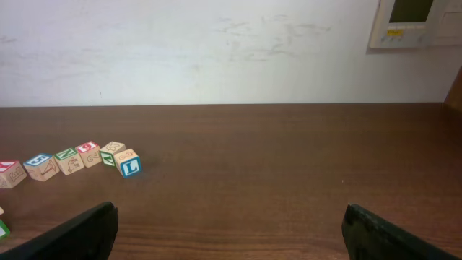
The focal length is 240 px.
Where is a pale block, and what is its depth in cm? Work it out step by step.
Position in the image: (89, 149)
Endpoints: (85, 143), (94, 164)
Apparent size = √((94 - 85)² + (164 - 143)²) = 23 px
Physical size ≈ 4.1 cm
Distance from the camera = focal length · physical size / apparent size = 240 · 4.1 / 23 = 42.8 cm
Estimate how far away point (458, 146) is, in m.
0.442
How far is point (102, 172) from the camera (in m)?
0.389
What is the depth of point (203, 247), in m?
0.269
